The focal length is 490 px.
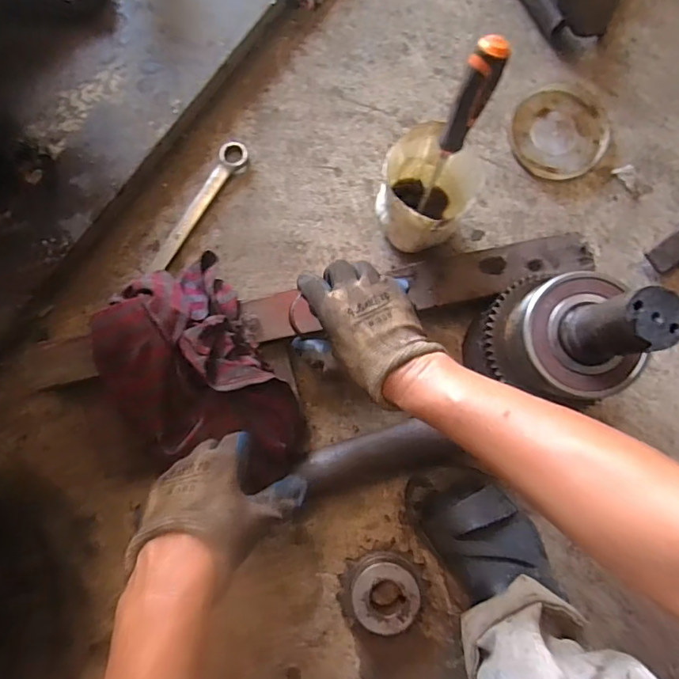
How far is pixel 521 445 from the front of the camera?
33.8 cm

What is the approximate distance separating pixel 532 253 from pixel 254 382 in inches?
12.98

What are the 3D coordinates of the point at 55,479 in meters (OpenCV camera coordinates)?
(-0.327, 0.162, 0.556)

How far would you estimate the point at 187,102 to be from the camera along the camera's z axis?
0.576 m

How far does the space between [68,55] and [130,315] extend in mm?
353

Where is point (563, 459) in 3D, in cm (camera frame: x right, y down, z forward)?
(14.5, 7.8, 32.4)

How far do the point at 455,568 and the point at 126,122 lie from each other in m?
0.614

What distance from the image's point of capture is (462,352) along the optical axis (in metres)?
0.576

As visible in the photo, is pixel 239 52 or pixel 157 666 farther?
pixel 239 52

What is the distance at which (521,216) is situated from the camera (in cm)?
60.1

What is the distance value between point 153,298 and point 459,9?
1.733 ft

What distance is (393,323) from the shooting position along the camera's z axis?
0.410m

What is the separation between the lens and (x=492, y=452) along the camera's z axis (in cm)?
34.9

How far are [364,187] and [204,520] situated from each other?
432 mm

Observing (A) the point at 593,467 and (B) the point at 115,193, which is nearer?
(A) the point at 593,467

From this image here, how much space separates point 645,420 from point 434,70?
489 millimetres

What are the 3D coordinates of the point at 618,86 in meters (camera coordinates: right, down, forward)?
(0.347, -0.315, 0.628)

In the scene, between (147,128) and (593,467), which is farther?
(147,128)

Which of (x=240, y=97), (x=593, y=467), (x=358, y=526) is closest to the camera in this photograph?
(x=593, y=467)

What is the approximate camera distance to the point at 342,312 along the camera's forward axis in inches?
16.03

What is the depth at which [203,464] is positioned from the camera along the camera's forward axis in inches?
13.59

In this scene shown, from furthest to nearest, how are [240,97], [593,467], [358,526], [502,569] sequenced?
[240,97]
[358,526]
[502,569]
[593,467]

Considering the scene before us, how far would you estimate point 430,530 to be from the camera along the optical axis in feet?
1.721
